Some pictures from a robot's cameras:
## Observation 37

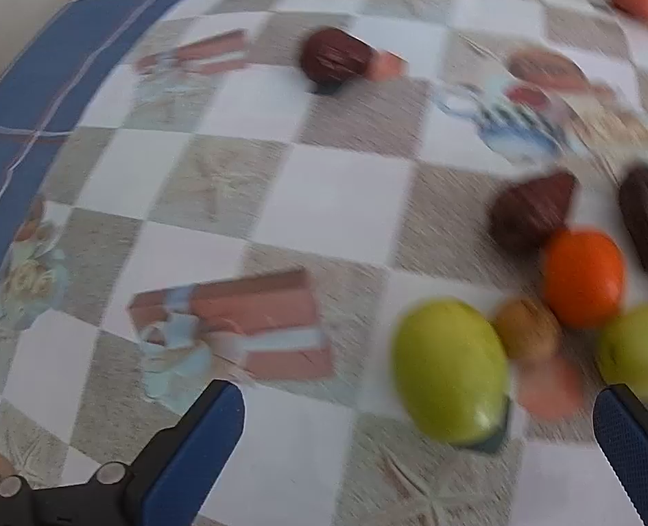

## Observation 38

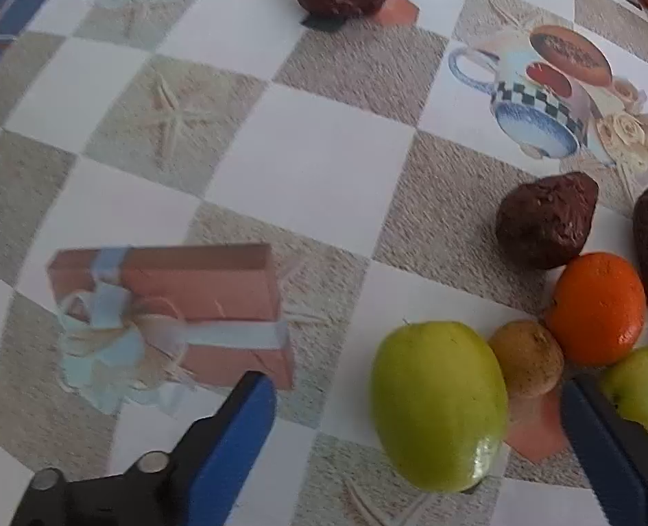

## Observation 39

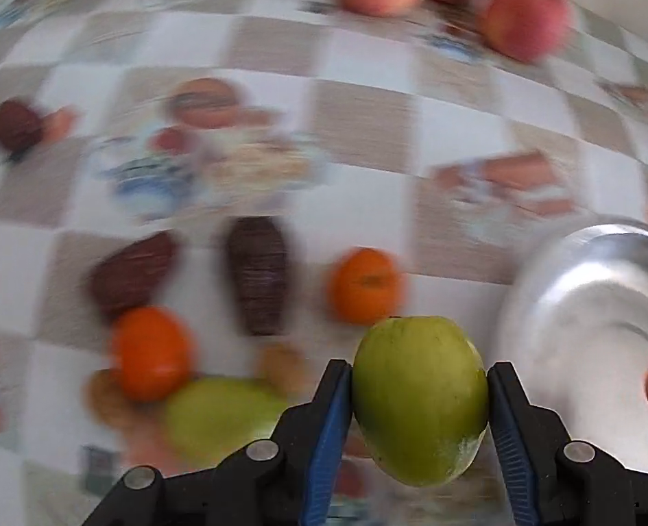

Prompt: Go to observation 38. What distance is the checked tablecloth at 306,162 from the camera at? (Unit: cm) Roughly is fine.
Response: Approx. 16 centimeters

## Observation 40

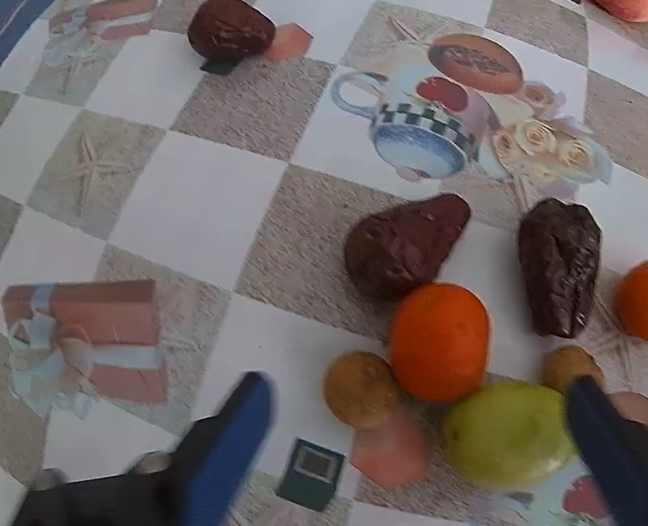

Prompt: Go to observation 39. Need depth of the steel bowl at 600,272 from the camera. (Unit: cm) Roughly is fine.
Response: Approx. 23 centimeters

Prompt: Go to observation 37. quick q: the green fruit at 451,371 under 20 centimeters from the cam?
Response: Yes

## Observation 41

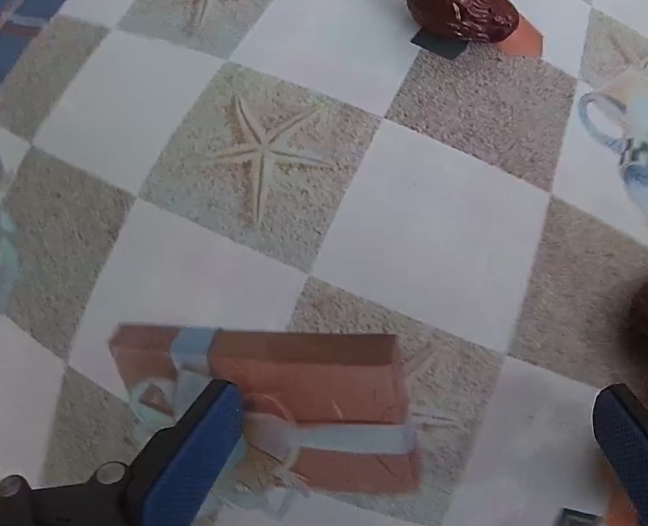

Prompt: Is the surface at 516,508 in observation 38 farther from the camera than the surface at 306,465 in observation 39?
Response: Yes

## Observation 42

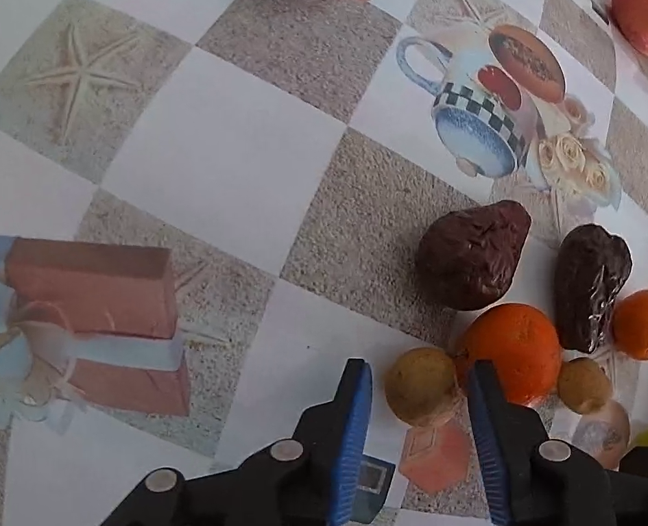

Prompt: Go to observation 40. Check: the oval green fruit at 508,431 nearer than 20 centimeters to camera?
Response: Yes

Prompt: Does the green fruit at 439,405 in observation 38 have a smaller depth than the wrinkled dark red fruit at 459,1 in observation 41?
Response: Yes

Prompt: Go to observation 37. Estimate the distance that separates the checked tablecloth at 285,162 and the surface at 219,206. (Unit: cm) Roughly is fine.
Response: Approx. 4 centimeters

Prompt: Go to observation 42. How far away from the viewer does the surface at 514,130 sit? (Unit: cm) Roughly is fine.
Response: Approx. 17 centimeters

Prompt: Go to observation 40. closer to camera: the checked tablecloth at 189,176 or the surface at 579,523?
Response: The surface at 579,523

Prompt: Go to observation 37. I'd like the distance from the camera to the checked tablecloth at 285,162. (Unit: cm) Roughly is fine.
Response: Approx. 21 centimeters

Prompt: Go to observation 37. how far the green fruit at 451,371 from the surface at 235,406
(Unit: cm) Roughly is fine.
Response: Approx. 6 centimeters

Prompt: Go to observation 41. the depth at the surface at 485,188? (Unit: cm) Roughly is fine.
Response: Approx. 13 centimeters

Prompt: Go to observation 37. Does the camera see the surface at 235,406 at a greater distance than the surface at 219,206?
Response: No

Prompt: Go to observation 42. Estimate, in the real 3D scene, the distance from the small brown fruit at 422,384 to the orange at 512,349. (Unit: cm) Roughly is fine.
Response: Approx. 3 centimeters

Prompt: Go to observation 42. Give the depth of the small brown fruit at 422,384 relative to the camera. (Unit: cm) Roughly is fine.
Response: Approx. 12 centimeters

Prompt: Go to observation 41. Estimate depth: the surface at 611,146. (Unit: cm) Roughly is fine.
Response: Approx. 14 centimeters

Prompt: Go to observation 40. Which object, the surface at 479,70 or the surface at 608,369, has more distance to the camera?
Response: The surface at 479,70

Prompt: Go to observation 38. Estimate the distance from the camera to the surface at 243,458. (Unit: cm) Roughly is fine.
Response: Approx. 9 centimeters

